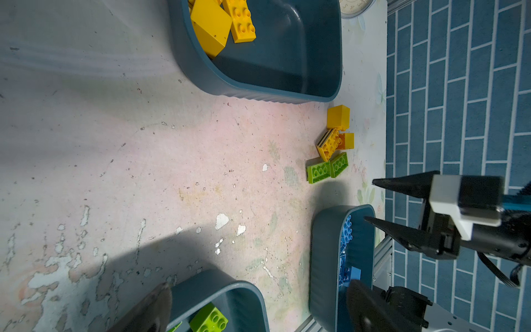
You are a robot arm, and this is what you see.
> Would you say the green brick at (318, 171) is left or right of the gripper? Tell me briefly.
Confirmed: right.
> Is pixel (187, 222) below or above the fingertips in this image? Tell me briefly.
In the image, pixel (187, 222) is above the fingertips.
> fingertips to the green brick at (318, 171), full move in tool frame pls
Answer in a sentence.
Go 11.9 cm to the right, 6.2 cm down and 27.0 cm forward.
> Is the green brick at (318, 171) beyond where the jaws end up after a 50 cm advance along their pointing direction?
no
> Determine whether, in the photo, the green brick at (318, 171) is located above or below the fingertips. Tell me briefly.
The green brick at (318, 171) appears above the fingertips in the photo.
